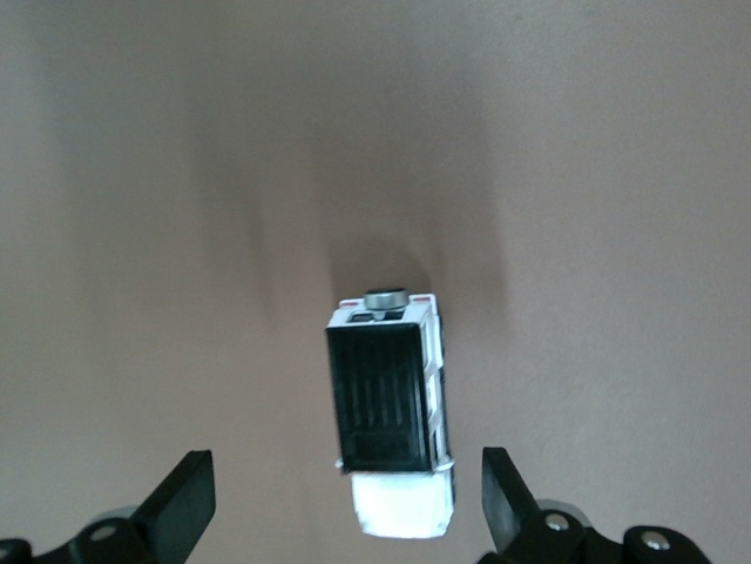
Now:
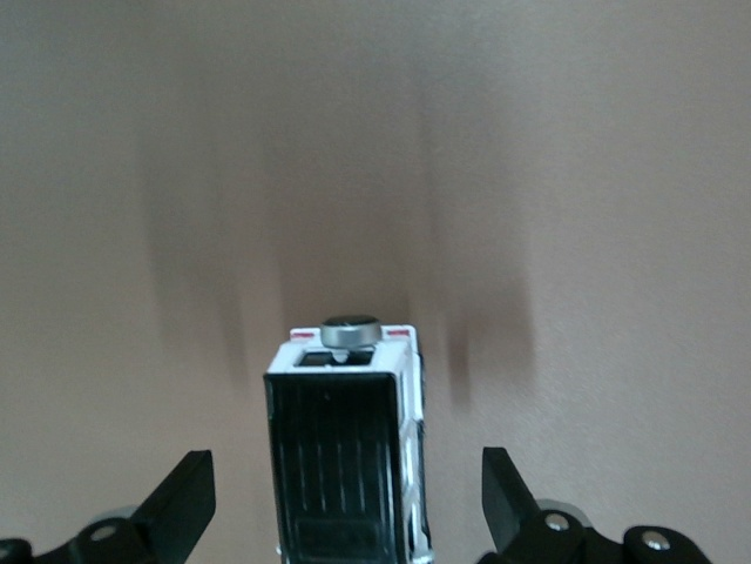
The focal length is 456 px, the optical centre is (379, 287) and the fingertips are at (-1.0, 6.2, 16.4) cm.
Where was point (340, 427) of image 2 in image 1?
[381, 363]
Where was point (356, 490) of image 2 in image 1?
[393, 410]
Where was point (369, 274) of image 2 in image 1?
[397, 256]
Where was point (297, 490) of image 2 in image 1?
[351, 412]
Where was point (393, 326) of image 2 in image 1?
[418, 294]
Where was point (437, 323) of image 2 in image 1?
[451, 291]
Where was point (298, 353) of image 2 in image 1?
[348, 314]
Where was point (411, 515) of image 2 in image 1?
[435, 433]
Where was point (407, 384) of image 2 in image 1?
[430, 336]
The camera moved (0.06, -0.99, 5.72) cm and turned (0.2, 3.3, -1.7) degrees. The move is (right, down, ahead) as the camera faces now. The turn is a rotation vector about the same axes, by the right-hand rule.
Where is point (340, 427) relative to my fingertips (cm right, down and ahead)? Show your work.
Match in image 1: (381, 363)
Lens distortion: small
Corrected for the turn = (381, 363) rotated by (-0.2, -3.3, 1.7) degrees = (352, 364)
Parallax in y = 364 − 427 = -63 px
Pixels from centre = 364 − 287 = 77 px
Depth = (focal length × move down − pixels from centre × move ahead) ÷ parallax = (456 × (-0.99) − 77 × 5.72) ÷ (-63) = (-451.44 − 440.44) ÷ (-63) = -891.88 ÷ (-63) = 14.2 cm
Right of the camera = (x − centre x) × depth ÷ focal length = (340 − 379) × 14.2 ÷ 456 = -1.2 cm
Down from the camera = (y − centre y) × depth ÷ focal length = (427 − 287) × 14.2 ÷ 456 = 4.4 cm
Offset = (right, down, depth) − fingertips = (-1.2, 4.4, 14.2) − (-1.0, 6.2, 16.4) = (-0.2, -1.8, -2.2) cm
If I closed now, would that point be between the fingertips? no
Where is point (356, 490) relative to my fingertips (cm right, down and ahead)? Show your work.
Match in image 1: (393, 410)
Lens distortion: small
Corrected for the turn = (393, 410) rotated by (-0.2, -3.3, 1.7) degrees = (363, 412)
Parallax in y = 412 − 490 = -78 px
Pixels from centre = 412 − 287 = 125 px
Depth = (focal length × move down − pixels from centre × move ahead) ÷ parallax = (456 × (-0.99) − 125 × 5.72) ÷ (-78) = (-451.44 − 715) ÷ (-78) = -1166.44 ÷ (-78) = 15.0 cm
Right of the camera = (x − centre x) × depth ÷ focal length = (356 − 379) × 15.0 ÷ 456 = -0.8 cm
Down from the camera = (y − centre y) × depth ÷ focal length = (490 − 287) × 15.0 ÷ 456 = 6.7 cm
Offset = (right, down, depth) − fingertips = (-0.8, 6.7, 15.0) − (-1.0, 6.2, 16.4) = (0.2, 0.5, -1.4) cm
If I closed now, would that point be between the fingertips? yes
